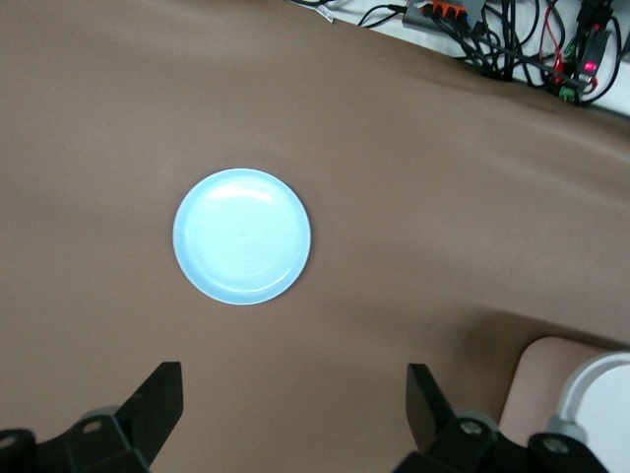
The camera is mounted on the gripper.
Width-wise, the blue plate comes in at 18.7 cm.
